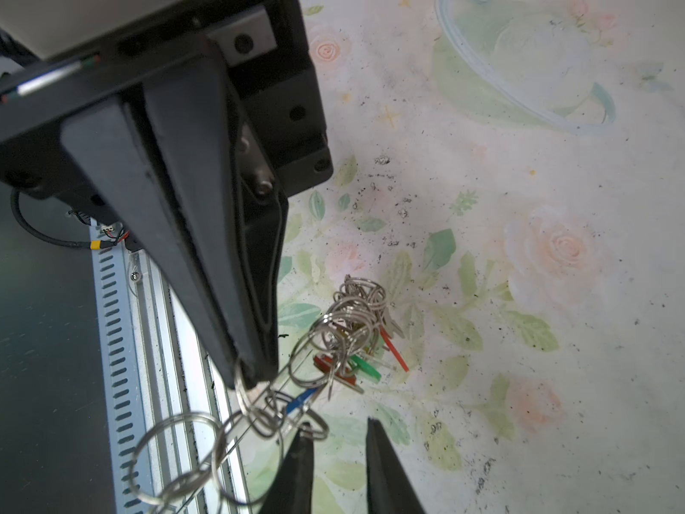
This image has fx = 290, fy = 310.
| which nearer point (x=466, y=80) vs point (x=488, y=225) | Point (x=488, y=225) |
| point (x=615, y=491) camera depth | 24 centimetres |
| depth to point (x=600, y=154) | 33 centimetres |
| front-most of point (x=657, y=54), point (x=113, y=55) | Point (x=113, y=55) |
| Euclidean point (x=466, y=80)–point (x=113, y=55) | 40 centimetres |
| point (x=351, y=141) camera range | 37 centimetres |
